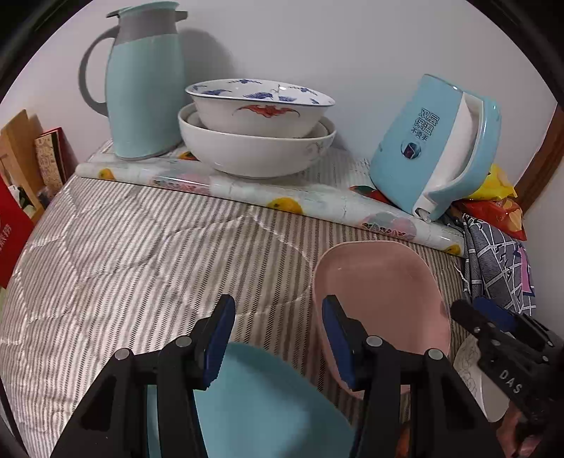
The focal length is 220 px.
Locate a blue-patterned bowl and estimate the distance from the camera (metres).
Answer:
(261, 106), 0.161 metres

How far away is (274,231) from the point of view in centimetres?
22.3

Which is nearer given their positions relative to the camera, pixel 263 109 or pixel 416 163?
pixel 263 109

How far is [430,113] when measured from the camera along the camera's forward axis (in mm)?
178

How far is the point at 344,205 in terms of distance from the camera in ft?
0.735

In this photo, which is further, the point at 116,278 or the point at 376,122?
the point at 376,122

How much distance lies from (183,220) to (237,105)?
128mm

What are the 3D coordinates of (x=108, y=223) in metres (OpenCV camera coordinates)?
(-0.197, -0.026, 0.194)

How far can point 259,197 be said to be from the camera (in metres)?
0.223

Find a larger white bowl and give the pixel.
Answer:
(257, 148)

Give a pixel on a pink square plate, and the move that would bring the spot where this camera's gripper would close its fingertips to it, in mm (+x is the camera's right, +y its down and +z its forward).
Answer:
(384, 299), offset (104, 19, 59)

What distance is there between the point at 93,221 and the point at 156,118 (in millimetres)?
158

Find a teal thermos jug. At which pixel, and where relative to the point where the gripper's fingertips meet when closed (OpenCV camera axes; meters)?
[145,88], offset (-0.169, -0.233, 0.050)

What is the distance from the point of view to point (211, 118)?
0.184 meters

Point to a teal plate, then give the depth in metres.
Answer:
(268, 402), 0.110 metres

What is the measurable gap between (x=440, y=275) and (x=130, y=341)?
1.153 feet

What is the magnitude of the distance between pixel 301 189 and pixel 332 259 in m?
0.092

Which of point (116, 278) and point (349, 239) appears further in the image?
point (349, 239)

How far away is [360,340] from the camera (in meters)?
0.076

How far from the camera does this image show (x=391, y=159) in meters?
0.247

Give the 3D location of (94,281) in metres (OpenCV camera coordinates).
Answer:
(-0.183, 0.036, 0.155)

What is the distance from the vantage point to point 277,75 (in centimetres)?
26.6
